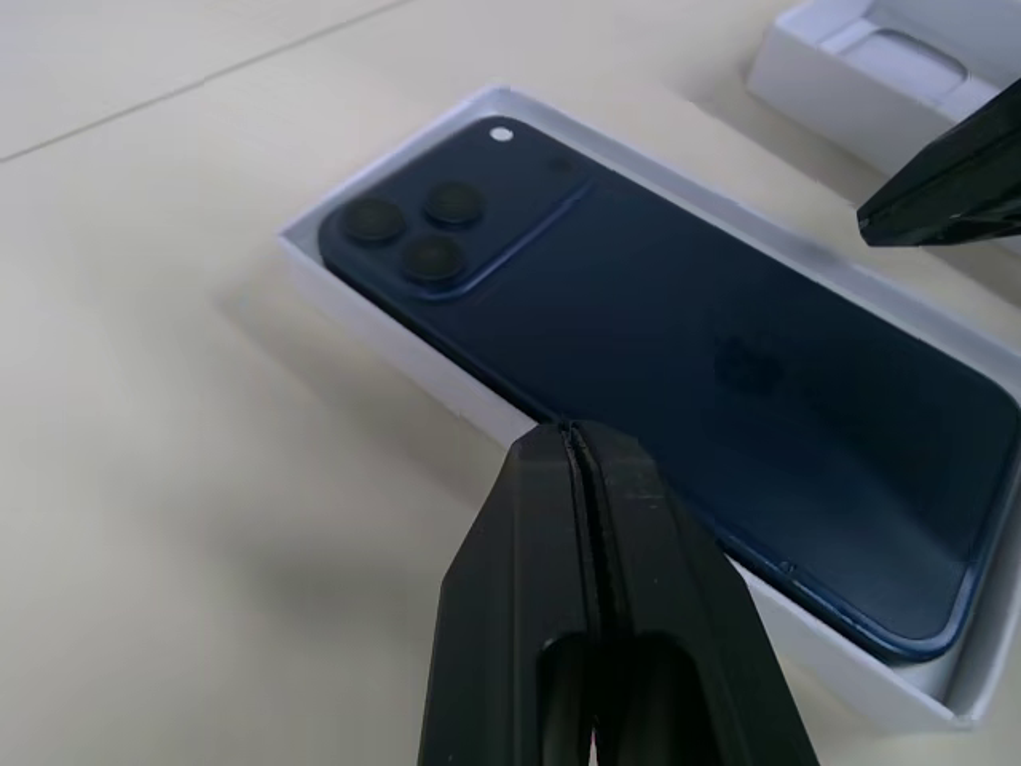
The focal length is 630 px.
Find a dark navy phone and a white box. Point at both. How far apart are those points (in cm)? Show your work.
Dark navy phone: at (841, 454), depth ~ 13.2 cm
White box: at (942, 694), depth ~ 11.8 cm
Difference in the image plane ~ 4.6 cm
Depth difference = 13.2 - 11.8 = 1.4 cm
Straight-line distance = sqrt(difference in the image plane**2 + depth difference**2) = sqrt(4.6**2 + 1.4**2) = 4.8 cm
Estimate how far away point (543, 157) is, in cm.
17.8
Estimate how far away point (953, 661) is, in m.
0.12
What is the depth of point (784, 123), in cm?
23.5
